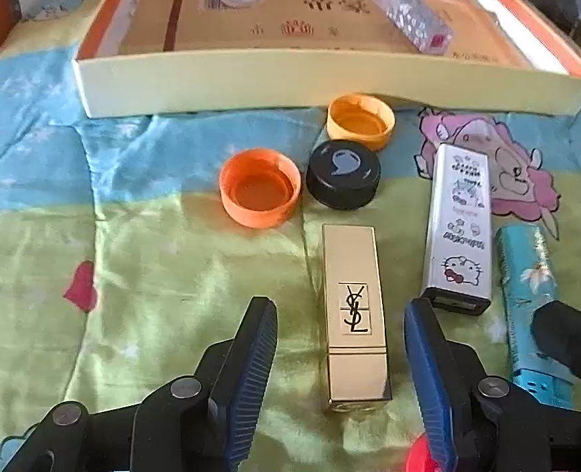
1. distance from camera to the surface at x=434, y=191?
About 162 mm.
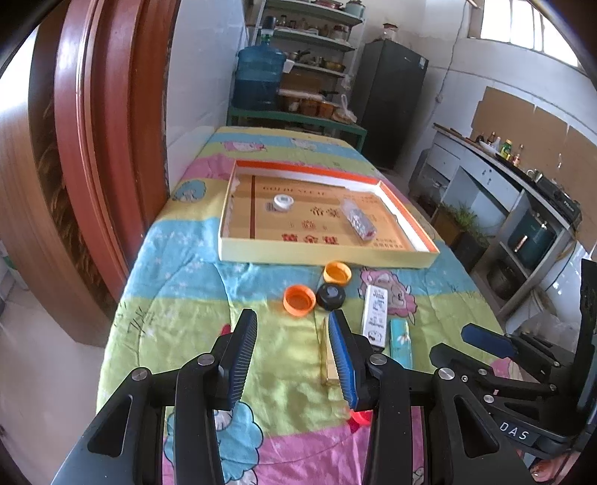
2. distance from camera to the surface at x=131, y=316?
About 169 mm.
